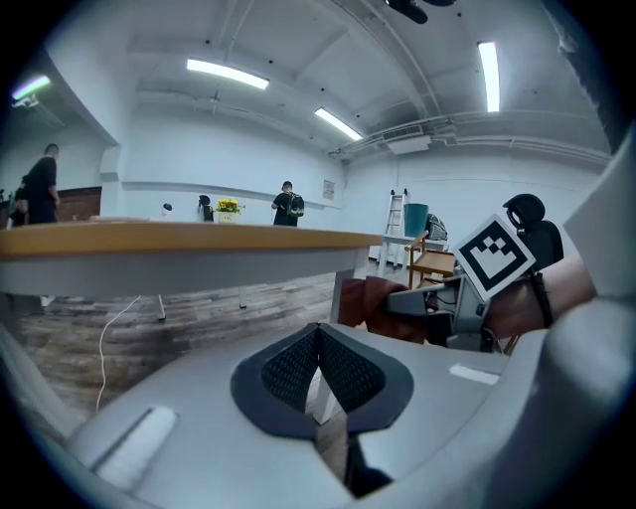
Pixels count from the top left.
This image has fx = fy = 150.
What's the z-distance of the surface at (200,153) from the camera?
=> 7.1 feet
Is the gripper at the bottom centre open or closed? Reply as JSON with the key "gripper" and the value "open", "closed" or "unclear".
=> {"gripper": "unclear"}
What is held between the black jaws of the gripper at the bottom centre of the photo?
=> Nothing
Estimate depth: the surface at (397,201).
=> 11.1 feet
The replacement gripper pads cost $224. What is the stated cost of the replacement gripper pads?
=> $224
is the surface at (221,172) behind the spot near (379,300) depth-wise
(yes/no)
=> yes
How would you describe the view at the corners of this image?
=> The corners are dark and rounded off, as with a fisheye lens.
